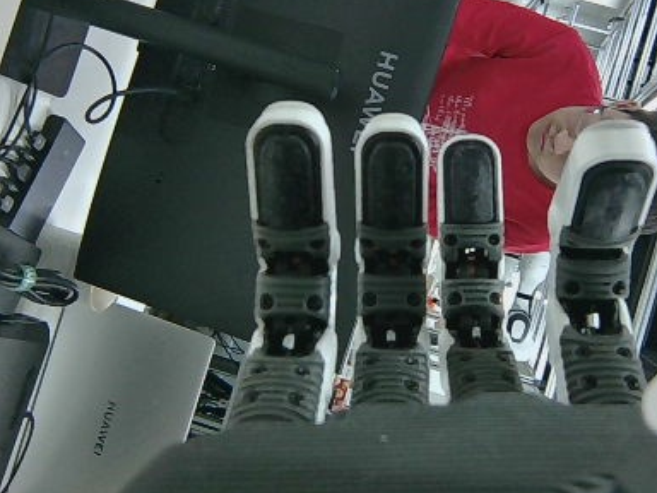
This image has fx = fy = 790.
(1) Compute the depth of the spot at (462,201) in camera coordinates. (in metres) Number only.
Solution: 0.211
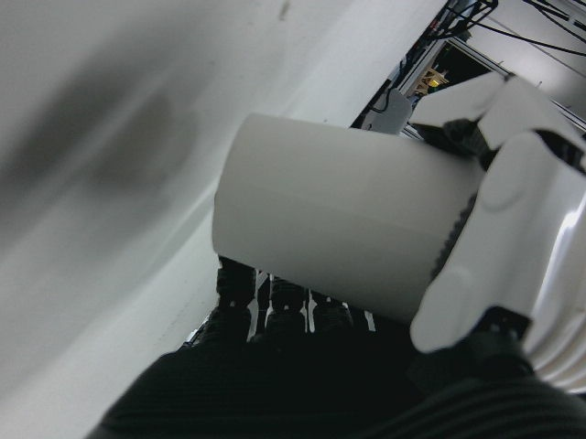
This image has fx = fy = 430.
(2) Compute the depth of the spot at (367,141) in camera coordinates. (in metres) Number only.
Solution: 0.129
